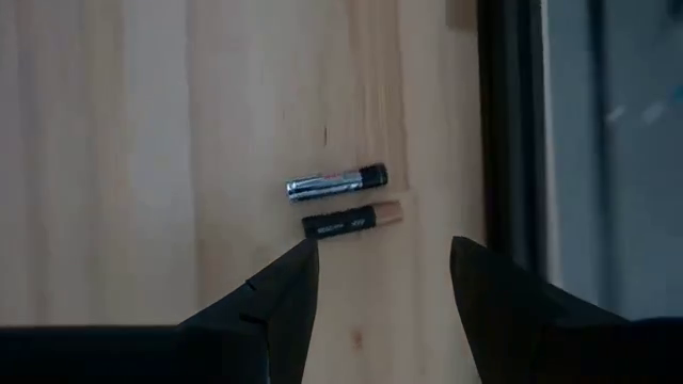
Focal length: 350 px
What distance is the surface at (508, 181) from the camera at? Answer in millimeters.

154 millimeters.

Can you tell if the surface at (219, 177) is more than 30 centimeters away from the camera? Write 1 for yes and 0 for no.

0

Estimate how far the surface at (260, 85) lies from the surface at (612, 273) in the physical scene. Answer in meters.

0.201 meters.

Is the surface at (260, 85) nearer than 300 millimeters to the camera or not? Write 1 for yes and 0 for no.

1

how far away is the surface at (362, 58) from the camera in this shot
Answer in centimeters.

15.4 centimeters.

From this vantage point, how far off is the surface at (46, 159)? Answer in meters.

0.127 meters.

